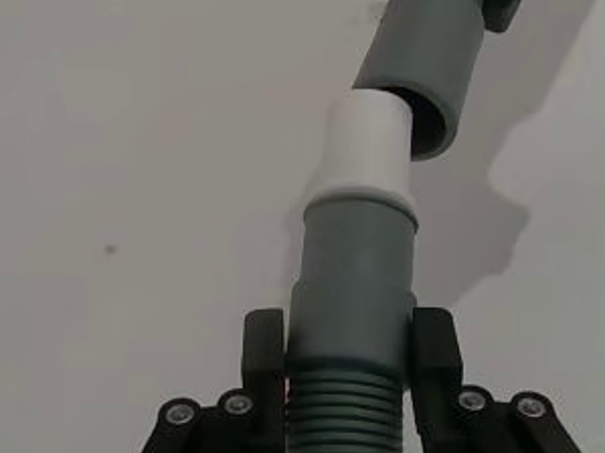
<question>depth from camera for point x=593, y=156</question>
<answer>approximately 14.0 inches</answer>
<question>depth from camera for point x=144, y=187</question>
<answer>approximately 15.9 inches</answer>
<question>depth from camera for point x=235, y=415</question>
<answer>approximately 5.5 inches</answer>
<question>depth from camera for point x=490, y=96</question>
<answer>approximately 15.3 inches</answer>
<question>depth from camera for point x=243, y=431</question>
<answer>approximately 5.4 inches</answer>
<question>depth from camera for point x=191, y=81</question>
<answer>approximately 17.3 inches</answer>
